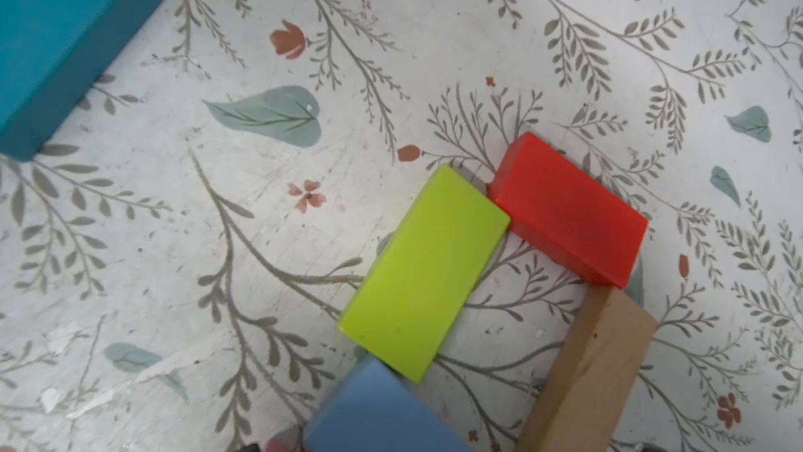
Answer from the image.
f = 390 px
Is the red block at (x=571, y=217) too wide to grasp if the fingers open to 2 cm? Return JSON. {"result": true}
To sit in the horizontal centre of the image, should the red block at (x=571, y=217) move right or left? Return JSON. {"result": "left"}
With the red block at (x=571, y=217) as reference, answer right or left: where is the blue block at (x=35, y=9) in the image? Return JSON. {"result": "left"}
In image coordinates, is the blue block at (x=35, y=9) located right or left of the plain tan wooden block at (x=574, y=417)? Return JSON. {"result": "left"}
